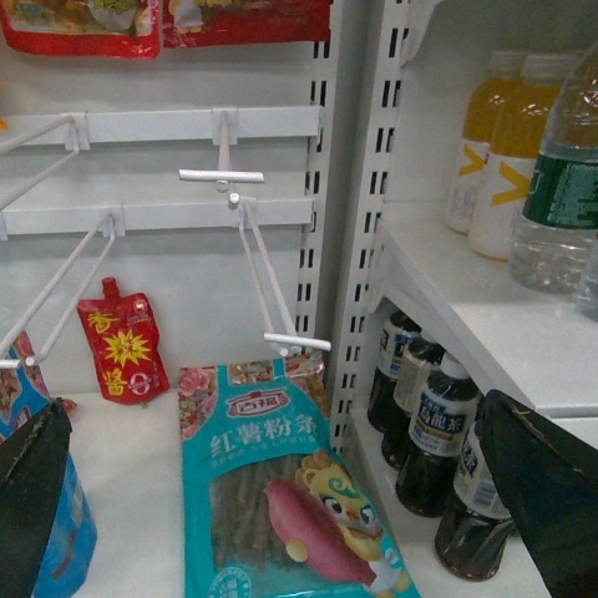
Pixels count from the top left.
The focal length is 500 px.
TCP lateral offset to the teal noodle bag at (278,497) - Right 4.3 cm.
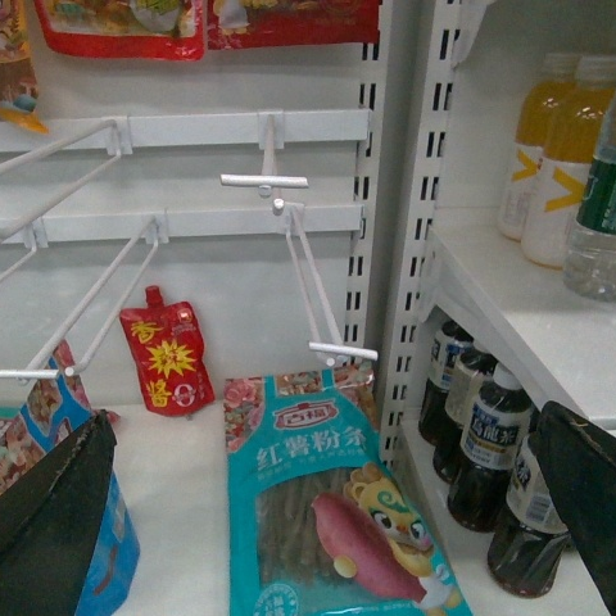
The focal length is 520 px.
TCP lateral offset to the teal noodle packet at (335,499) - Right 5.1 cm.
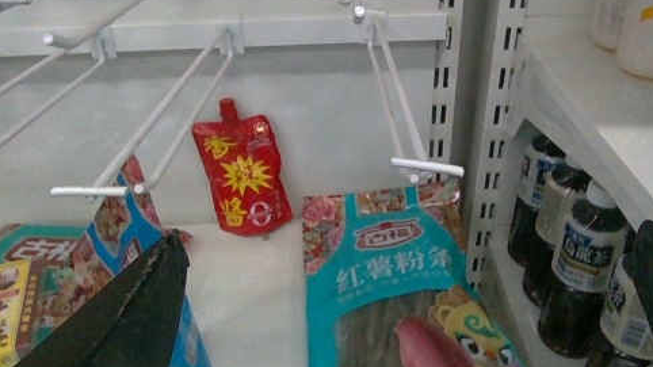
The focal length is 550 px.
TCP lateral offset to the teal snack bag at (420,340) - Right 4.9 cm.
